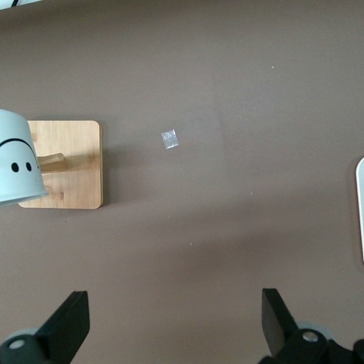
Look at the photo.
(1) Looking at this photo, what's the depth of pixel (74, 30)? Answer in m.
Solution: 0.530 m
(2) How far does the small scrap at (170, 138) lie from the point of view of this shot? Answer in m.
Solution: 0.527 m
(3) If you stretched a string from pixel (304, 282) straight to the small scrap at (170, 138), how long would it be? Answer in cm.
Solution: 35.8 cm
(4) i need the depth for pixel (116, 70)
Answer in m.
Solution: 0.528 m
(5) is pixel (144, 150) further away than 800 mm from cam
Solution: No
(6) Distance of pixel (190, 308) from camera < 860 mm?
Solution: Yes
